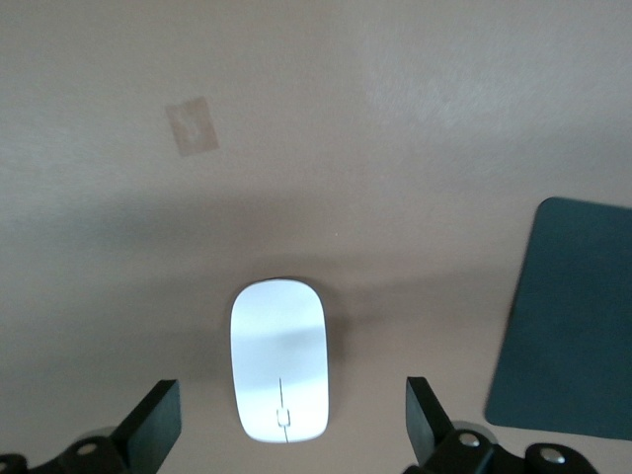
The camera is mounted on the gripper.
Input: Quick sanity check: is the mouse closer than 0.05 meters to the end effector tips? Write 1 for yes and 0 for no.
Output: 0
